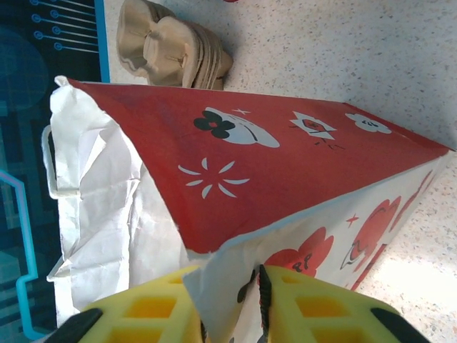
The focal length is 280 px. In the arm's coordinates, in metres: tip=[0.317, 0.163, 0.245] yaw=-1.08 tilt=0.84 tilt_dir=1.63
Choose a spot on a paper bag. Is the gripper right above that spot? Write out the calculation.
Paper bag: pixel (302, 185)
Going straight down, the gripper lands at: (414, 185)
Gap right in the image ≈ 0.006 m (measured parallel to the ground, though from here the point appears left of the landing spot)
Gap up in the image ≈ 0.028 m
Image right, in the arm's axes = (cos(yaw), sin(yaw)) = (cos(-1.08), sin(-1.08)) = (0.471, -0.882)
Image up, in the arm's axes = (-sin(yaw), cos(yaw)) = (0.882, 0.471)
Move = gap right × image right + gap up × image up = 0.006 × (0.471, -0.882) + 0.028 × (0.882, 0.471) = (0.028, 0.008) m
Goal = tip + move = (0.317, 0.163) + (0.028, 0.008) = (0.345, 0.171) m
Distance to move = √(0.028² + 0.008²) = 0.029 m
Lined up (within 0.02 m)? 0.029 ≥ 0.02, so no
